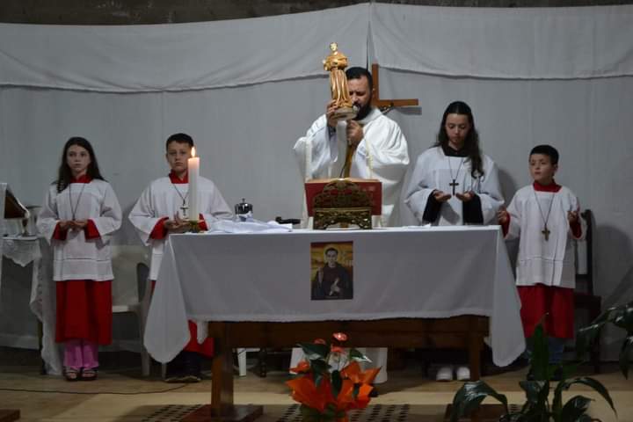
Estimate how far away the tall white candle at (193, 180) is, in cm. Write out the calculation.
Opposite edges: (193, 146), (192, 221)
Actual size ≈ 38.9 cm
Size in pixels = √((193 - 192)² + (221 - 146)²) = 75 px
Focal length ≈ 1010 px
Depth = focal length × actual size / size in pixels = 1010 × 38.9 / 75 = 523.9 cm
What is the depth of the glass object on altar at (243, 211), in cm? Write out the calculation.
Opposite edges: (243, 198), (243, 221)
Actual size ≈ 15.0 cm
Size in pixels = 221 - 198 = 23 px
Depth = focal length × actual size / size in pixels = 1010 × 15.0 / 23 = 658.7 cm
